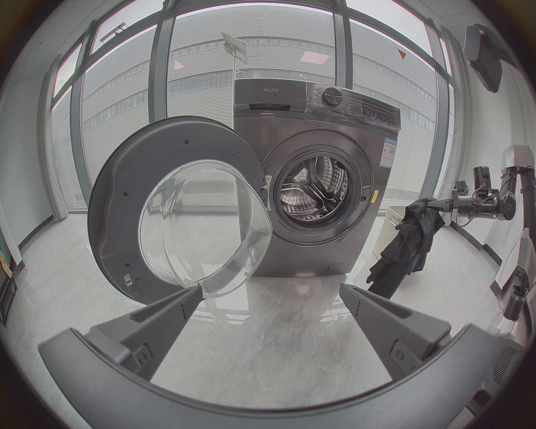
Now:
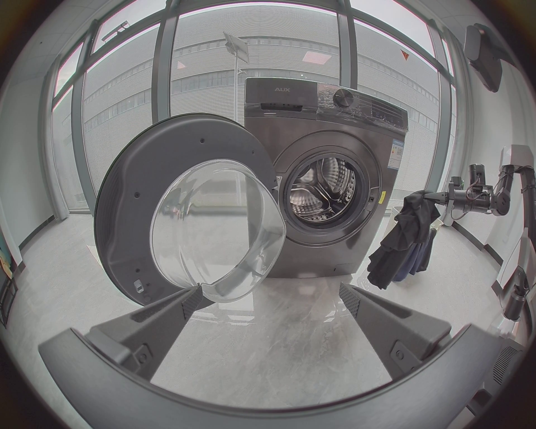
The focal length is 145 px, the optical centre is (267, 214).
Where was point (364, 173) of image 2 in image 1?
[355, 172]
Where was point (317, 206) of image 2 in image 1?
[311, 205]
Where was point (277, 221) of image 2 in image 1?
[265, 221]
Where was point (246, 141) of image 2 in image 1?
[231, 141]
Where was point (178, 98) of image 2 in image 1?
[176, 98]
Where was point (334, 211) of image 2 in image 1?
[328, 210]
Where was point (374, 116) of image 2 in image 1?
[364, 114]
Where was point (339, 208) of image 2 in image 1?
[333, 207]
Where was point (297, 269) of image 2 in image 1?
[293, 269]
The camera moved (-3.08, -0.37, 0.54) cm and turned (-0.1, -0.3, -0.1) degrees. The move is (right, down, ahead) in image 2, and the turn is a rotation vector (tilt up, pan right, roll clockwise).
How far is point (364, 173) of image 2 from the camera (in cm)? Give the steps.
In image 1: (355, 172)
Lens distortion: too large to triangulate
Estimated depth ≈ 46.3 cm
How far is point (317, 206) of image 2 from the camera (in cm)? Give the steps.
In image 1: (311, 205)
Lens distortion: small
Without the rotation = (311, 205) rotated by (0.1, 0.3, 0.1) degrees = (312, 205)
Parallax in x = 312 − 317 = -5 px, too small to triangulate
Estimated depth ≈ 85.5 cm
